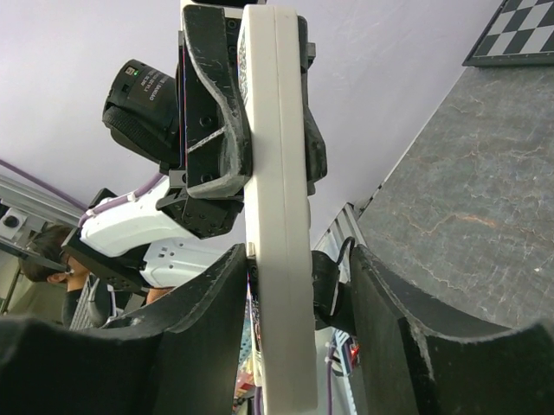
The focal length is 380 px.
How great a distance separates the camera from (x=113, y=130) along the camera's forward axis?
29.1 cm

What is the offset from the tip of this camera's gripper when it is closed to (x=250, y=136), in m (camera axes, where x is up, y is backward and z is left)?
(0.042, 0.017, 0.018)

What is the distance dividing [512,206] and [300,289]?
1.177 feet

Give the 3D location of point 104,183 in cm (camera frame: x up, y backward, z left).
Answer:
(4.7, -76.6, 34.1)

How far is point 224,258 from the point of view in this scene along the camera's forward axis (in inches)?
5.06

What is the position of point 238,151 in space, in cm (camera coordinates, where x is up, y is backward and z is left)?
(1.9, -12.7, 1.3)

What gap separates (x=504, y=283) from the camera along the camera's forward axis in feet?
1.166

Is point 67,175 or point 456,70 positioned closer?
point 456,70

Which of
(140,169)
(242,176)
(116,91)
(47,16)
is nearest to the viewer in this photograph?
(242,176)

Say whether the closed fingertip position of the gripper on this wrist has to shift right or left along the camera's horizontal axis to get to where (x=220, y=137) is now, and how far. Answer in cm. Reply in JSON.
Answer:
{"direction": "left", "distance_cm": 3.4}

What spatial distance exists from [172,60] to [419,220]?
19.43 inches

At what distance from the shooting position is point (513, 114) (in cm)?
45.0

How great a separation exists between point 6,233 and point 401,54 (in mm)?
811

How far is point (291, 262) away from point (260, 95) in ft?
0.197

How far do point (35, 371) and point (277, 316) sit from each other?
96 millimetres

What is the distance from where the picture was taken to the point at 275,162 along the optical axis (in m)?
0.132

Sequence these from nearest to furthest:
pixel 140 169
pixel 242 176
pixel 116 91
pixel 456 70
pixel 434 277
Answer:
1. pixel 242 176
2. pixel 116 91
3. pixel 434 277
4. pixel 456 70
5. pixel 140 169

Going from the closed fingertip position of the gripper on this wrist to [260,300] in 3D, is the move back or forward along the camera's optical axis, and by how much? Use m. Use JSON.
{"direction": "back", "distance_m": 0.020}

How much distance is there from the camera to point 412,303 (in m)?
0.084

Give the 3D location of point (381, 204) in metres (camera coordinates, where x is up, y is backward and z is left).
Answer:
(0.005, -0.660, -0.188)

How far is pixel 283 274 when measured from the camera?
0.130m

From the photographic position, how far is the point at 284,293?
13.0cm

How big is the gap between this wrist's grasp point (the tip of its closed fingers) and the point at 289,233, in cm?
2.0

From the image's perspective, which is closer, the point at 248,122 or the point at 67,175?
the point at 248,122

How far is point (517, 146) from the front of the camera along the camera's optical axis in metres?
0.420

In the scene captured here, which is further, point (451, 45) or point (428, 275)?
point (451, 45)

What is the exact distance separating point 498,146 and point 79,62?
67.5 cm
